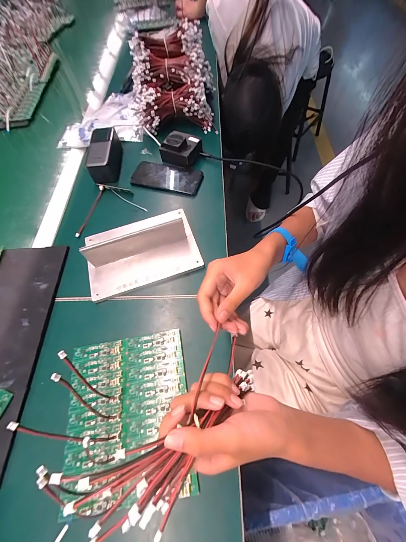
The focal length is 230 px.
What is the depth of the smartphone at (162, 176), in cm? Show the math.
Opposite edges: (133, 172), (200, 185)
Real size across the line of sight: about 15.5 cm
Size in the image = sqrt((200 - 133)^2 + (185 - 172)^2) = 68 px
Depth = focal length * real size / size in the image = 230 * 15.5 / 68 = 52.4 cm
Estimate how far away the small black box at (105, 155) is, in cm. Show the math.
Opposite edges: (108, 127), (100, 184)
Real size across the line of sight: about 13.4 cm
Size in the image = sqrt((108 - 100)^2 + (184 - 127)^2) = 58 px
Depth = focal length * real size / size in the image = 230 * 13.4 / 58 = 53.1 cm
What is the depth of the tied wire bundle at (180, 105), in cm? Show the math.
Opposite edges: (135, 110), (211, 107)
Real size across the line of sight: about 19.0 cm
Size in the image = sqrt((211 - 135)^2 + (110 - 107)^2) = 76 px
Depth = focal length * real size / size in the image = 230 * 19.0 / 76 = 57.5 cm
